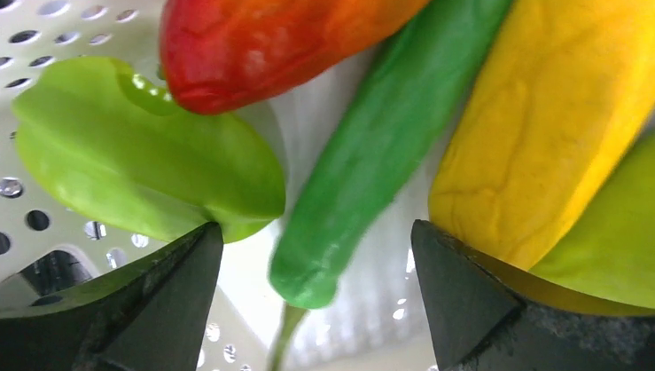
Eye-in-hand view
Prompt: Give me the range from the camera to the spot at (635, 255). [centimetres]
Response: Roughly 11.4 centimetres.

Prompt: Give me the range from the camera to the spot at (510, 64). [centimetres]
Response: Roughly 10.9 centimetres.

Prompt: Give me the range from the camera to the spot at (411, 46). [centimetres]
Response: Roughly 12.2 centimetres.

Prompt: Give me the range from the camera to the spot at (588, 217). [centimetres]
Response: Roughly 12.8 centimetres.

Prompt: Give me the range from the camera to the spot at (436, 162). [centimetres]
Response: Roughly 15.9 centimetres.

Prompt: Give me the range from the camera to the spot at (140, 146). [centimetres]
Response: Roughly 12.6 centimetres.

